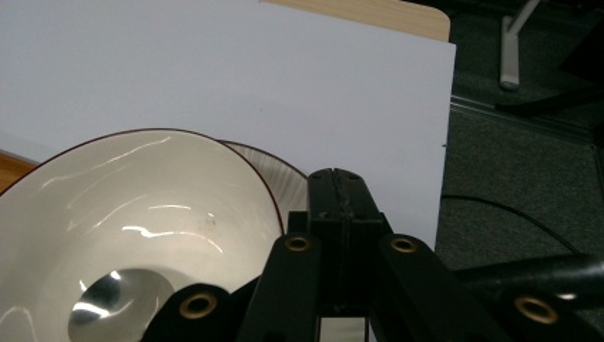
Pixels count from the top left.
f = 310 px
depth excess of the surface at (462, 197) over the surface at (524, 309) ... 95 cm
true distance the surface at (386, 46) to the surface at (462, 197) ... 87 cm
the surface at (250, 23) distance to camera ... 30 cm
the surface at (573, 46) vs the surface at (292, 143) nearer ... the surface at (292, 143)
